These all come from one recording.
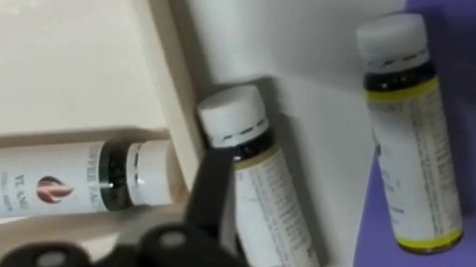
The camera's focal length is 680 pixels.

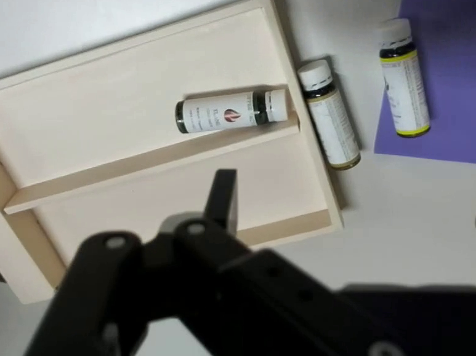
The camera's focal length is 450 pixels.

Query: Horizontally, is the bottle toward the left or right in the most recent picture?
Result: right
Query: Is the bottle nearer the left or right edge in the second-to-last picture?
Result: right
